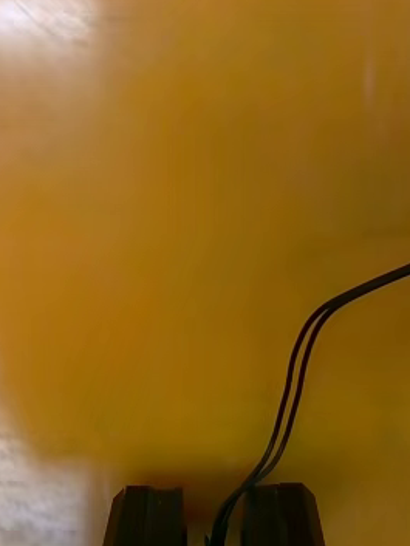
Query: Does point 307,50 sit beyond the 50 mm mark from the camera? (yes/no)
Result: Yes
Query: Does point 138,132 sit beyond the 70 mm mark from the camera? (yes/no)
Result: Yes
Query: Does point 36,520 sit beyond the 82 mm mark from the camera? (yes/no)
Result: Yes
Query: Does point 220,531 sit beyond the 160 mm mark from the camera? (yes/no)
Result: No
